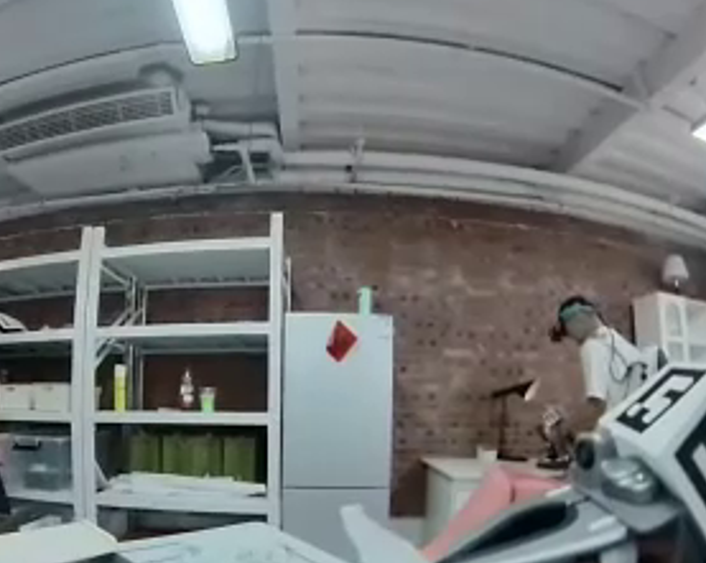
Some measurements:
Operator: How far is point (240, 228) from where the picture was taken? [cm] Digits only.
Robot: 264.5
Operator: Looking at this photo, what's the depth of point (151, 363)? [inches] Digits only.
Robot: 87.4
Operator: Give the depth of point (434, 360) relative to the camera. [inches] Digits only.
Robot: 98.9
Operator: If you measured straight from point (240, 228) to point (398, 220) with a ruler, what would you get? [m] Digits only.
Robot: 1.080
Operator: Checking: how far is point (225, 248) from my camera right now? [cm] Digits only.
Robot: 191.9
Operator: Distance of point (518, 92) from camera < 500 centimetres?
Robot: yes
